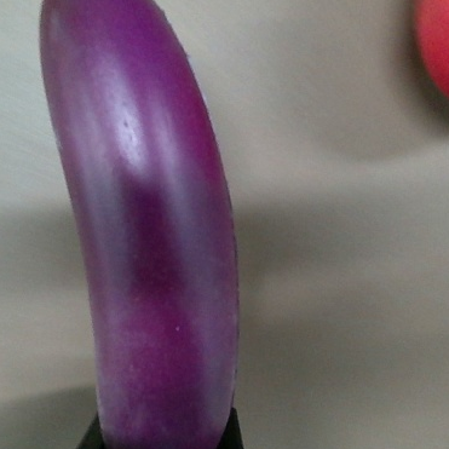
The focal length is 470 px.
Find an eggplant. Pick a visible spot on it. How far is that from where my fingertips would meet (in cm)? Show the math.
Where the fingertips would meet: at (165, 434), depth ≈ 16.4 cm
Eggplant: at (131, 119), depth ≈ 10.2 cm
Forward = object depth − fingertip depth = 10.2 − 16.4 = -6.2 cm
Right of the fingertips ≈ -0.4 cm
Down from the fingertips ≈ -9.2 cm
Straight-line distance = √(forward² + right² + down²) = √((-6.2)² + (-0.4)² + (-9.2)²) = 11.1 cm
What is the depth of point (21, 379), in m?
0.18
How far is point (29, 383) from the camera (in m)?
0.18
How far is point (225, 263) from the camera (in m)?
0.12
